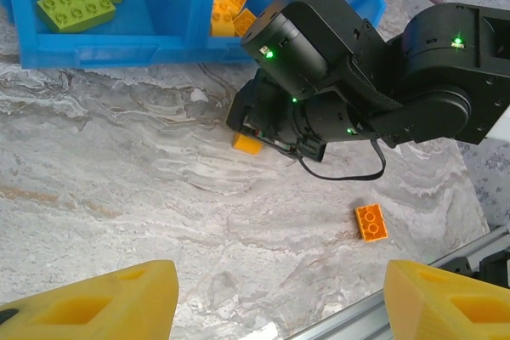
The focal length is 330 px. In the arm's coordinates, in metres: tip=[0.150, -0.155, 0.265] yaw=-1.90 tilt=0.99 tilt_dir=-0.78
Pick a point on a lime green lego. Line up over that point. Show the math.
Lime green lego: pixel (78, 10)
Going straight down, the gripper lands at: (120, 291)
Error right in the picture ≈ -0.088 m
Error up in the picture ≈ 0.255 m
Picture right, in the arm's axes = (cos(yaw), sin(yaw)) = (cos(-1.90), sin(-1.90)) = (-0.323, -0.946)
Picture up, in the arm's axes = (-sin(yaw), cos(yaw)) = (0.946, -0.323)
Move = error right * picture right + error up * picture up = -0.088 * (-0.323, -0.946) + 0.255 * (0.946, -0.323) = (0.270, 0.001) m
Goal = tip + move = (0.150, -0.155) + (0.270, 0.001) = (0.420, -0.154) m
Distance to move = sqrt(0.270^2 + 0.001^2) = 0.270 m
Already lined up (within 0.02 m)? 0.270 >= 0.02, so no
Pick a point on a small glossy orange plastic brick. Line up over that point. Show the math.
Small glossy orange plastic brick: pixel (371, 220)
Going straight down, the gripper lands at: (120, 291)
Error right in the picture ≈ 0.305 m
Error up in the picture ≈ 0.094 m
Picture right, in the arm's axes = (cos(yaw), sin(yaw)) = (cos(-1.90), sin(-1.90)) = (-0.323, -0.946)
Picture up, in the arm's axes = (-sin(yaw), cos(yaw)) = (0.946, -0.323)
Move = error right * picture right + error up * picture up = 0.305 * (-0.323, -0.946) + 0.094 * (0.946, -0.323) = (-0.010, -0.319) m
Goal = tip + move = (0.150, -0.155) + (-0.010, -0.319) = (0.140, -0.474) m
Distance to move = sqrt((-0.010)^2 + (-0.319)^2) = 0.319 m
Already lined up (within 0.02 m)? 0.319 >= 0.02, so no
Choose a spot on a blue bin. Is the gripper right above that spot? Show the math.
Blue bin: pixel (159, 25)
Going straight down, the gripper lands at: (120, 291)
Error right in the picture ≈ -0.012 m, after correcting for the viewing angle (in raw pixels, the point is right of the landing spot)
Error up in the picture ≈ 0.278 m
Picture right, in the arm's axes = (cos(yaw), sin(yaw)) = (cos(-1.90), sin(-1.90)) = (-0.323, -0.946)
Picture up, in the arm's axes = (-sin(yaw), cos(yaw)) = (0.946, -0.323)
Move = error right * picture right + error up * picture up = -0.012 * (-0.323, -0.946) + 0.278 * (0.946, -0.323) = (0.267, -0.078) m
Goal = tip + move = (0.150, -0.155) + (0.267, -0.078) = (0.417, -0.233) m
Distance to move = sqrt(0.267^2 + (-0.078)^2) = 0.278 m
Lined up (within 0.02 m)? 0.278 >= 0.02, so no
